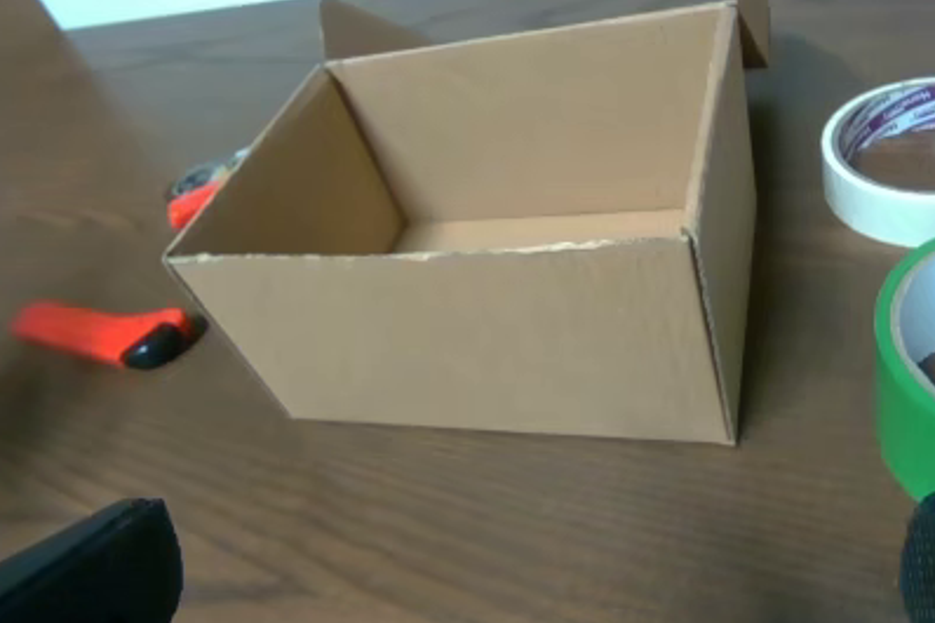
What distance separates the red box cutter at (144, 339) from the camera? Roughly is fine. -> 380 millimeters
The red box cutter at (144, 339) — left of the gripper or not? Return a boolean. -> true
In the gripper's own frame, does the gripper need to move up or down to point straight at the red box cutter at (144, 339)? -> down
